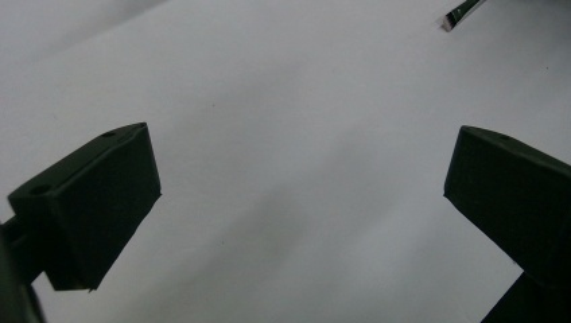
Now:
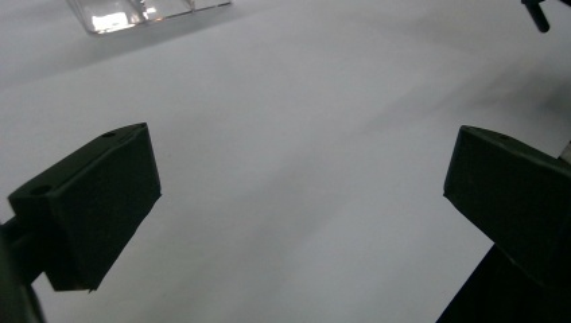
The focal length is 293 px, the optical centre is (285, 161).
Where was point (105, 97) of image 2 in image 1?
[144, 51]
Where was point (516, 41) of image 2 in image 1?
out of view
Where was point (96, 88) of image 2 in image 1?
[134, 43]
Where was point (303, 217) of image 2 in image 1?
[361, 156]
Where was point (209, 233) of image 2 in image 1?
[261, 178]
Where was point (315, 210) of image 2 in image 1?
[374, 148]
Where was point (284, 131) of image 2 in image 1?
[332, 66]
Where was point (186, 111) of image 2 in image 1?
[225, 56]
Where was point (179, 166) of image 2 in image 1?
[224, 113]
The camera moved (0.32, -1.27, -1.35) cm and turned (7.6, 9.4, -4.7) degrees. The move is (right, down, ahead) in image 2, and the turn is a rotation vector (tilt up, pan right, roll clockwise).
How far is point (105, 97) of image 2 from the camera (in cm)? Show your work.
In image 1: (144, 51)
Lens distortion: small
Corrected for the turn = (144, 51) rotated by (-7.6, -9.4, 4.7) degrees = (96, 72)
Shift in y = 72 - 97 = -25 px
Pixels from centre = 72 - 161 = -89 px
Depth = (focal length * move down - pixels from centre * move ahead) / shift = (293 * (-1.27) - (-89) * (-1.35)) / (-25) = (-372.11 - 120.15) / (-25) = -492.26 / (-25) = 19.7 cm
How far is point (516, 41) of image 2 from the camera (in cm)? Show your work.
In image 1: out of view, so can't triangulate
Depth ~ 35.4 cm
